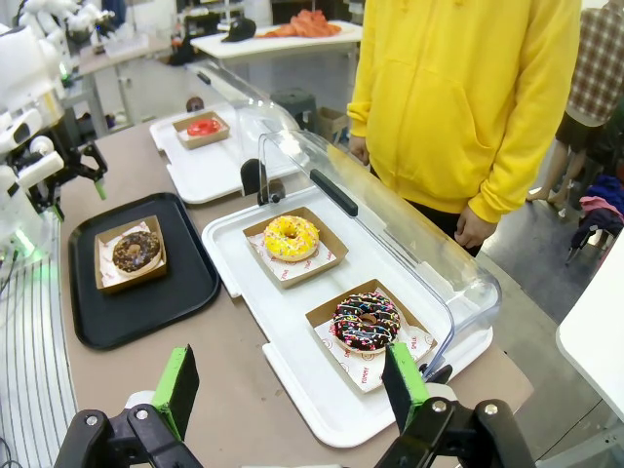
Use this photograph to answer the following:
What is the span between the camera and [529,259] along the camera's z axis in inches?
69.59

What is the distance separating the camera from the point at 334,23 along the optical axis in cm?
232.7

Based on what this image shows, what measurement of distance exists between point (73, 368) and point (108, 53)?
2.29 m

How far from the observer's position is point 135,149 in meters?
0.90

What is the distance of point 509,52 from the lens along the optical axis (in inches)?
17.74

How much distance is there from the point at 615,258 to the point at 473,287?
0.59 m

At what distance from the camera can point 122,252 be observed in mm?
572

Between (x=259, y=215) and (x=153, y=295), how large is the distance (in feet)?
0.80

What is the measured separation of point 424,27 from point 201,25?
3586 mm

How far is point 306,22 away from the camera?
192.1 centimetres

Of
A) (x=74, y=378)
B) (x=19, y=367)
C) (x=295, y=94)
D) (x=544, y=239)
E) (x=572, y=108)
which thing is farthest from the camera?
(x=295, y=94)

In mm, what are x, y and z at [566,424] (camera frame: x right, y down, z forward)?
(1082, 781, 1069)

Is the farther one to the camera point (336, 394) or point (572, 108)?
point (572, 108)

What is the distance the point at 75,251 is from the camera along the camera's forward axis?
0.61 m

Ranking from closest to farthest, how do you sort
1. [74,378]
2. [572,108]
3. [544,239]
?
[74,378] → [572,108] → [544,239]

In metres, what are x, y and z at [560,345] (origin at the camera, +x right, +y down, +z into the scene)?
(0.413, 0.174, 0.468)

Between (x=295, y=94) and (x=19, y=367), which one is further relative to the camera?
(x=295, y=94)

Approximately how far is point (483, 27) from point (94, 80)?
2162 mm

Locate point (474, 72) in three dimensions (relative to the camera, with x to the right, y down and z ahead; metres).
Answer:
(0.271, -0.282, 0.502)

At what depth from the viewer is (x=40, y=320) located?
0.64 meters

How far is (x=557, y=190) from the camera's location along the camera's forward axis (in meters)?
2.13

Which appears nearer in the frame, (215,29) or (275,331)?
(275,331)

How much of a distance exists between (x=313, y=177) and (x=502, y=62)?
374 millimetres
